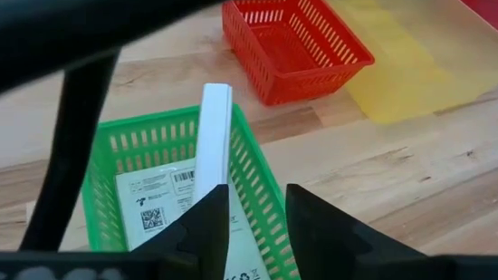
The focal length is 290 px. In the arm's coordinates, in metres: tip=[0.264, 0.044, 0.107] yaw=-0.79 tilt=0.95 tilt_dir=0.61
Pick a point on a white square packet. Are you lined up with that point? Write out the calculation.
White square packet: at (154, 208)
Where the gripper would land if lowered vertically: (207, 266)
Offset right in the image ≈ -0.043 m
Offset up in the image ≈ 0.027 m
Image right, in the arm's axes = (cos(yaw), sin(yaw)) = (cos(-0.79), sin(-0.79)) = (0.704, -0.710)
Image up, in the arm's axes = (-sin(yaw), cos(yaw)) = (0.710, 0.704)
Move = offset right * image right + offset up * image up = -0.043 * (0.704, -0.710) + 0.027 * (0.710, 0.704) = (-0.011, 0.050) m
New position = tip + move = (0.264, 0.044) + (-0.011, 0.050) = (0.253, 0.094) m
Length of the move = sqrt((-0.011)^2 + 0.050^2) = 0.051 m
Lined up (within 0.02 m)? 0.051 >= 0.02, so no
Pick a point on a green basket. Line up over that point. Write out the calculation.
Green basket: at (253, 166)
Where the gripper would land if lowered vertically: (207, 266)
Offset right in the image ≈ 0.021 m
Offset up in the image ≈ 0.057 m
Image right, in the arm's axes = (cos(yaw), sin(yaw)) = (cos(-0.79), sin(-0.79)) = (0.704, -0.710)
Image up, in the arm's axes = (-sin(yaw), cos(yaw)) = (0.710, 0.704)
Move = offset right * image right + offset up * image up = 0.021 * (0.704, -0.710) + 0.057 * (0.710, 0.704) = (0.055, 0.025) m
New position = tip + move = (0.264, 0.044) + (0.055, 0.025) = (0.319, 0.069) m
Length of the move = sqrt(0.055^2 + 0.025^2) = 0.060 m
Lined up before the move (within 0.02 m)? 0.060 >= 0.02, so no
